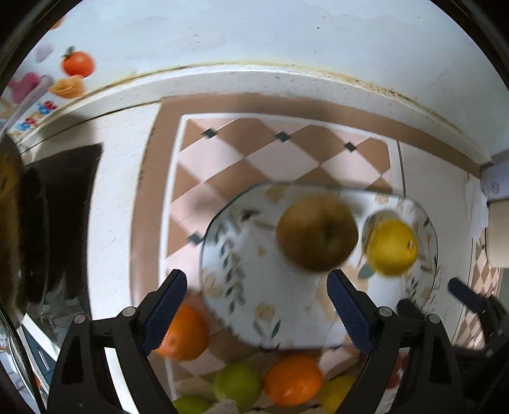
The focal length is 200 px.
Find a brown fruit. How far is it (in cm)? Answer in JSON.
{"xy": [317, 235], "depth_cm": 13.1}
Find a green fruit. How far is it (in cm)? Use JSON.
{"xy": [237, 382], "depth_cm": 13.7}
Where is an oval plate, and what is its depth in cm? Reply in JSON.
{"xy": [273, 303], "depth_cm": 17.9}
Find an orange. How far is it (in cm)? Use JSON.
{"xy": [292, 381], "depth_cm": 13.3}
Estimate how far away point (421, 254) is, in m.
0.176
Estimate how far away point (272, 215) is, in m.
0.186
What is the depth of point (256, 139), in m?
0.205
